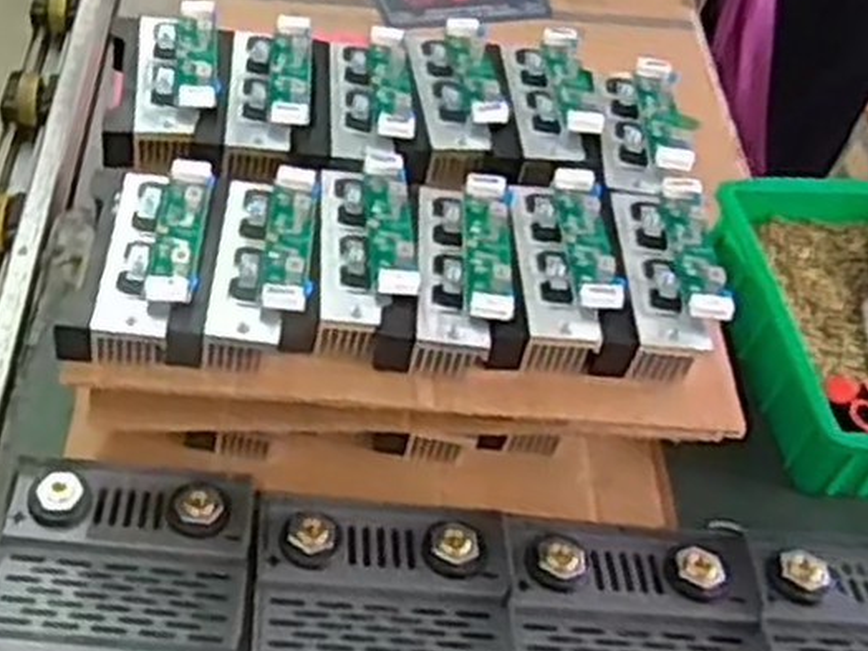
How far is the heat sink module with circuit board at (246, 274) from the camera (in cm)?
72.1
